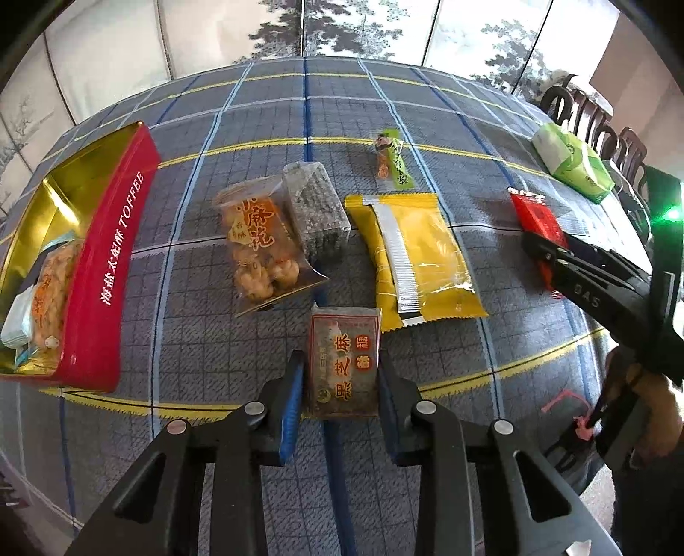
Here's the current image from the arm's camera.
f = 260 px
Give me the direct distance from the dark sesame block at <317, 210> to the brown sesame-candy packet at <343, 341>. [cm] It comes to 7.1 cm.
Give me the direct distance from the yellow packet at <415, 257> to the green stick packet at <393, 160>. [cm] It comes to 9.6 cm.
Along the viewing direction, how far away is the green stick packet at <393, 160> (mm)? The camera is 190 mm from the green stick packet at <393, 160>.
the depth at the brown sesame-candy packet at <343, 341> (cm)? I'd say 10.7 cm.
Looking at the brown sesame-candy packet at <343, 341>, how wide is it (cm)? roughly 2.9 cm
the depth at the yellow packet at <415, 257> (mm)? Looks like 145 mm.
